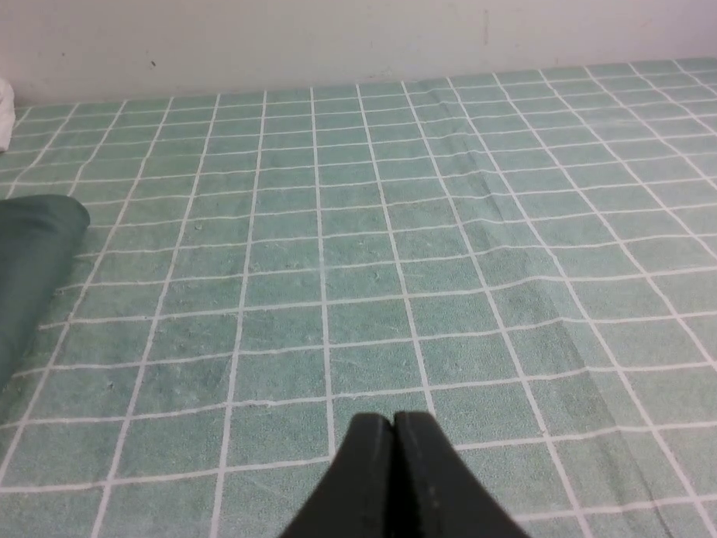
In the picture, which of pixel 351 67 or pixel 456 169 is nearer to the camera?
pixel 456 169

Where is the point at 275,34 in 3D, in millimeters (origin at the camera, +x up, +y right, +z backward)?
(239, -84, -724)

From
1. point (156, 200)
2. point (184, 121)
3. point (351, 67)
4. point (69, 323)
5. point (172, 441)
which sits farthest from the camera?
point (351, 67)

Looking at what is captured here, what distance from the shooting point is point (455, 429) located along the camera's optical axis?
12.70 inches

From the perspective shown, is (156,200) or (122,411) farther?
(156,200)

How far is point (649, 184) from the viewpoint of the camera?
0.524 meters

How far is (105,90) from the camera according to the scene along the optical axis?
0.748 meters

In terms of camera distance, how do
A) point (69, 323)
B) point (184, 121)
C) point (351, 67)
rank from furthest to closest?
point (351, 67) → point (184, 121) → point (69, 323)

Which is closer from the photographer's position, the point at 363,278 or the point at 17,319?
the point at 17,319

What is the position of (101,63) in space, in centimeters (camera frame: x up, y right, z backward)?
(21.1, -26.2, -73.1)

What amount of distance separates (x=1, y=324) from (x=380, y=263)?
0.216m

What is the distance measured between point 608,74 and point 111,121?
0.509m

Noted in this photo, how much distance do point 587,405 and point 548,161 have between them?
0.286 m

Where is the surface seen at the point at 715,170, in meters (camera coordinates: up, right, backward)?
(0.076, 0.274, -0.540)

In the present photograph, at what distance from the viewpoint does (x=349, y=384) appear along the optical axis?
35.3 cm

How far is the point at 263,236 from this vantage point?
0.484 metres

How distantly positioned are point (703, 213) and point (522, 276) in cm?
15.3

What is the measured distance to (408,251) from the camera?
1.504 feet

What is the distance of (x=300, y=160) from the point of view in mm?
591

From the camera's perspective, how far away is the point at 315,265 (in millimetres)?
449

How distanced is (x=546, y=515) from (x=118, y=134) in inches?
20.87

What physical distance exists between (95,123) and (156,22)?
0.120 meters

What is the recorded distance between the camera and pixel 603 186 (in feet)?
1.723
